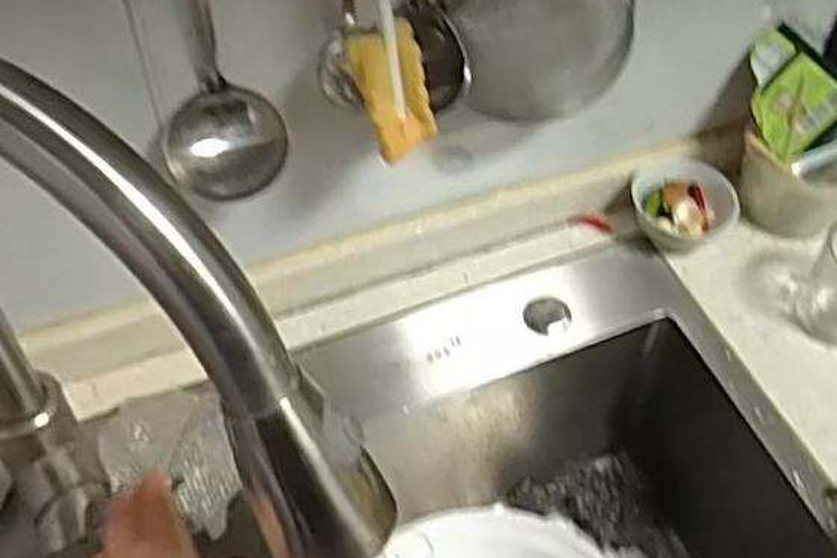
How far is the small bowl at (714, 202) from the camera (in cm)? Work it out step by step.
Edge pixels: (631, 201), (739, 201)
True span ≈ 9.2 cm
Span in the image = 739 − 631 = 108 px
Focal length ≈ 890 px
Distance from the camera = focal length × true span / span in the image = 890 × 9.2 / 108 = 75.8 cm
